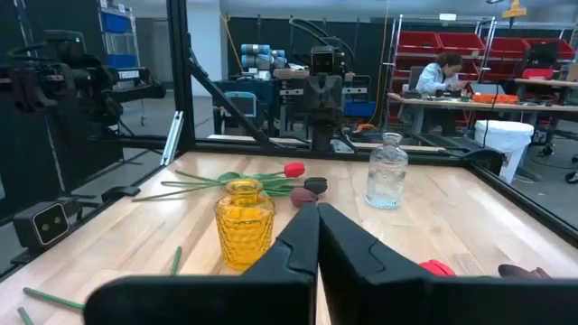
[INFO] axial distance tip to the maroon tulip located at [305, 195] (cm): 35.2
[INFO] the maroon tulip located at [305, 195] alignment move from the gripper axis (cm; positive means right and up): [1.4, -17.0]
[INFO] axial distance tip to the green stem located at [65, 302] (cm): 12.7
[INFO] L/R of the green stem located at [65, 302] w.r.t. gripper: left
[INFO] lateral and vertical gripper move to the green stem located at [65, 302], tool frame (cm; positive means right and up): [-23.8, -17.8]
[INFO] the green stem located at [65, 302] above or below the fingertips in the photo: below
